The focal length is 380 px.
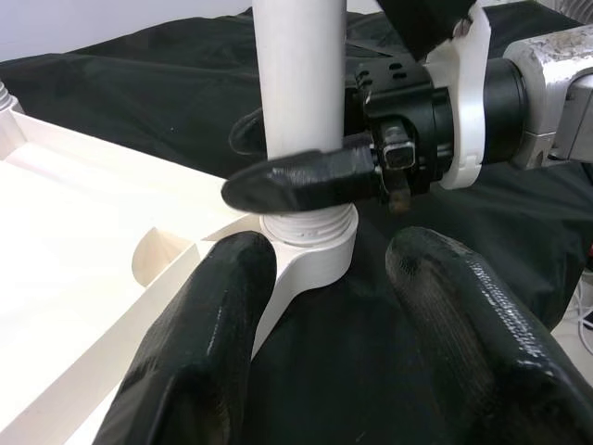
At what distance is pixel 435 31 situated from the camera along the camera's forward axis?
0.418 feet

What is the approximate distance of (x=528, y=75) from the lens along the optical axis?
15.5 cm

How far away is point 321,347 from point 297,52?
14.7 cm

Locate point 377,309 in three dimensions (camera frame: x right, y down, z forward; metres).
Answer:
(0.047, 0.052, 0.223)

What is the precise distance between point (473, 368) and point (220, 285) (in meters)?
0.045

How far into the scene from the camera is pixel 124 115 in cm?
41.2

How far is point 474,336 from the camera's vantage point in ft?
0.201

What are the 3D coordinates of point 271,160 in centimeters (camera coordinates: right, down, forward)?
(-1.2, -2.6, 16.6)

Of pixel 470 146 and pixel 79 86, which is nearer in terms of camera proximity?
pixel 470 146

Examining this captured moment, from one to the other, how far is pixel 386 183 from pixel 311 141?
0.036m

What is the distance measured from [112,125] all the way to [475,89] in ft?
1.229

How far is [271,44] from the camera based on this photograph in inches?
5.96

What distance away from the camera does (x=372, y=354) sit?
0.658ft

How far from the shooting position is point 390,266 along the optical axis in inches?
3.81

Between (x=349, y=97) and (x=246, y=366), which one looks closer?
(x=246, y=366)

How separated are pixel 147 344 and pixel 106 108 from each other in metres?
0.439

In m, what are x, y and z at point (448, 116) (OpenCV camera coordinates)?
(0.058, -0.040, 0.145)

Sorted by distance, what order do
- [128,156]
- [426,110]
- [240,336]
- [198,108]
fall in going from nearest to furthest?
[240,336] < [426,110] < [128,156] < [198,108]

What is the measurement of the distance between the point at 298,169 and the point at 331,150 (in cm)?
1.7

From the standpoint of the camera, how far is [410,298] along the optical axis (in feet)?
0.279

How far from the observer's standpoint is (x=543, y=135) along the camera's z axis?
159mm

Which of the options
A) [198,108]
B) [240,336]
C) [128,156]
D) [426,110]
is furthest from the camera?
[198,108]

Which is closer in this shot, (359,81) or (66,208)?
(359,81)
